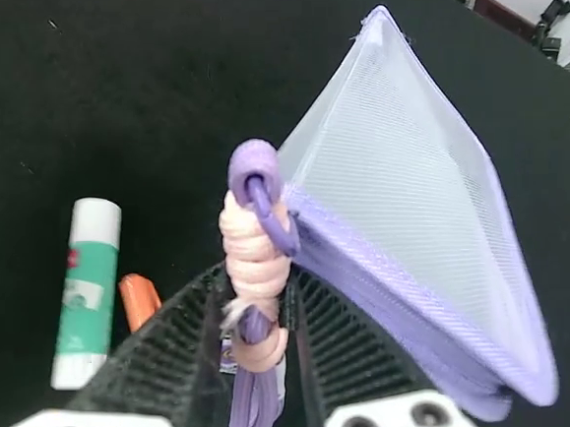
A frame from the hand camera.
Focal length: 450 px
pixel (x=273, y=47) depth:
30.9 centimetres
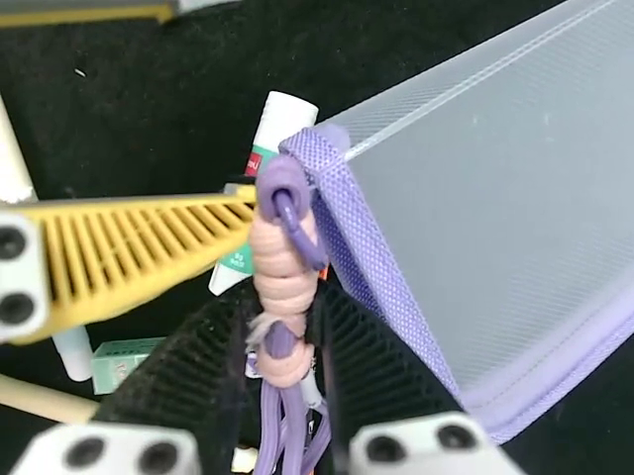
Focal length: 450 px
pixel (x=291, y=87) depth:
18.5 centimetres
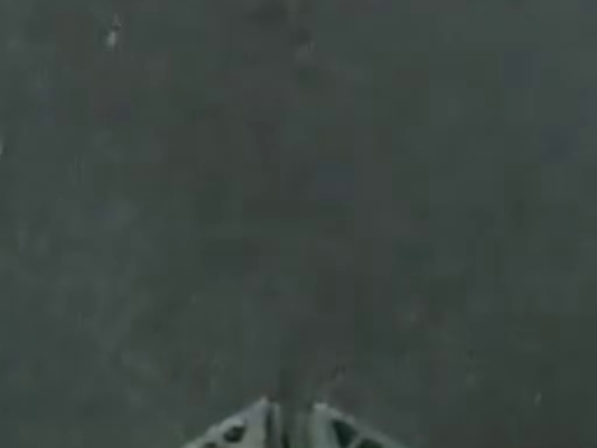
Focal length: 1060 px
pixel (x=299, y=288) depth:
22.3 centimetres
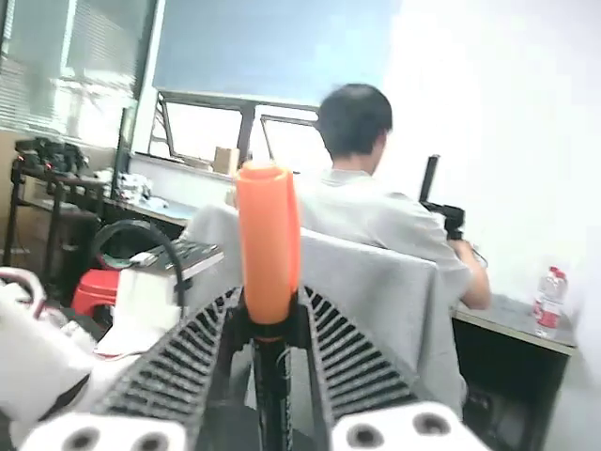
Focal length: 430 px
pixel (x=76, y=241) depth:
196.9 centimetres
